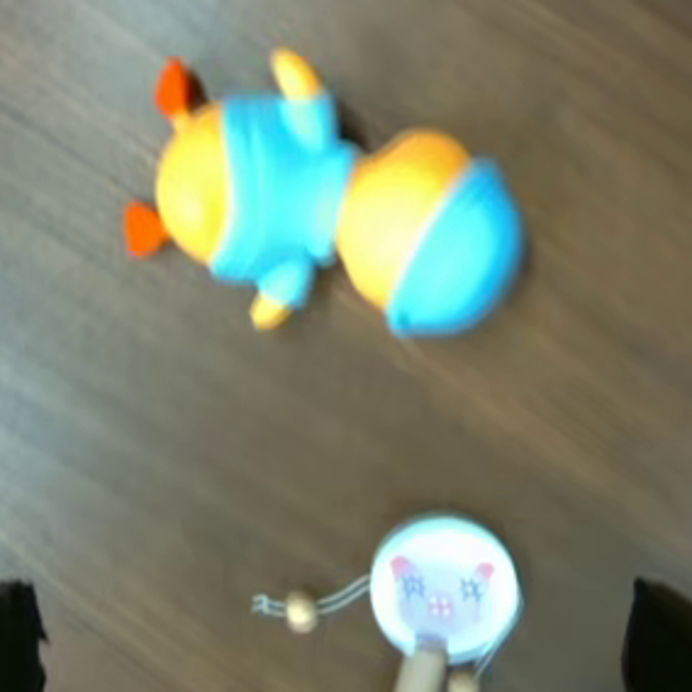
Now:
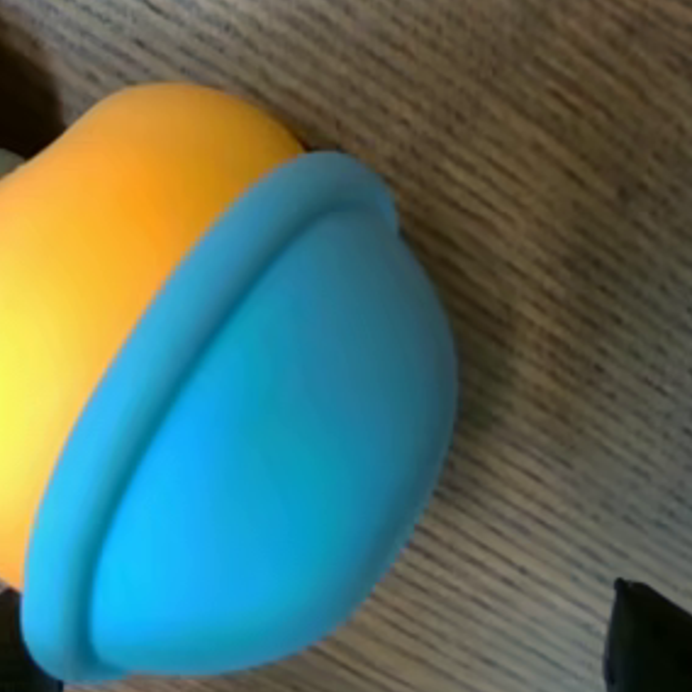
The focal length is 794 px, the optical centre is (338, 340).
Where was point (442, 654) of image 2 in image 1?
[507, 404]
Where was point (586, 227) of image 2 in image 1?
[572, 192]
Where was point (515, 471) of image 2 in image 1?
[543, 302]
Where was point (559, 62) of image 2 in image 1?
[562, 129]
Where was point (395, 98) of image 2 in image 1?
[501, 140]
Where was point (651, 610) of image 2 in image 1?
on the gripper
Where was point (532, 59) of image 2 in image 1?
[552, 128]
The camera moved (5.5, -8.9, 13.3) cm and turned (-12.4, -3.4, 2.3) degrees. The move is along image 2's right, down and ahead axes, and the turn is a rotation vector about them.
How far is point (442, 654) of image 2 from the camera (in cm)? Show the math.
Match in image 1: (507, 404)
Lens distortion: small
Corrected for the turn = (507, 404) rotated by (12.4, 3.4, -2.3) degrees = (557, 223)
Parallax in y = 223 - 654 = -431 px
Pixels from centre = 223 - 340 = -117 px
Depth = (focal length × move down - pixels from centre × move ahead) / parallax = (794 × (-8.9) - (-117) × 13.3) / (-431) = (-7066.6 - (-1556.1)) / (-431) = -5510.5 / (-431) = 12.8 cm
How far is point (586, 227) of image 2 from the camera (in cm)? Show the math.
Match in image 1: (572, 192)
Lens distortion: small
Corrected for the turn = (572, 192) rotated by (12.4, 3.4, -2.3) degrees = (632, -13)
Parallax in y = -13 - 227 = -240 px
Pixels from centre = -13 - 340 = -353 px
Depth = (focal length × move down - pixels from centre × move ahead) / parallax = (794 × (-8.9) - (-353) × 13.3) / (-240) = (-7066.6 - (-4694.9)) / (-240) = -2371.7 / (-240) = 9.9 cm
